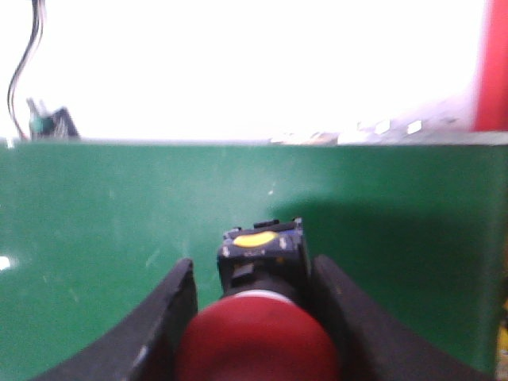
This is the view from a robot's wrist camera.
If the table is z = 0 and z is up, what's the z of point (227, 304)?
It's 0.106 metres up.
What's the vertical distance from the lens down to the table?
It's 0.188 metres up.
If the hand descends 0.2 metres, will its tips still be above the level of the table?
no
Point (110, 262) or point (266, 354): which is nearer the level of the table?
It's point (110, 262).
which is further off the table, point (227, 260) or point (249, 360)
It's point (249, 360).
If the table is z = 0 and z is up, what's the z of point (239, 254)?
It's 0.083 metres up.
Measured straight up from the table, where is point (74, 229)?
Its height is 0.000 metres.
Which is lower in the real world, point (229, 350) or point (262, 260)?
Point (262, 260) is lower.
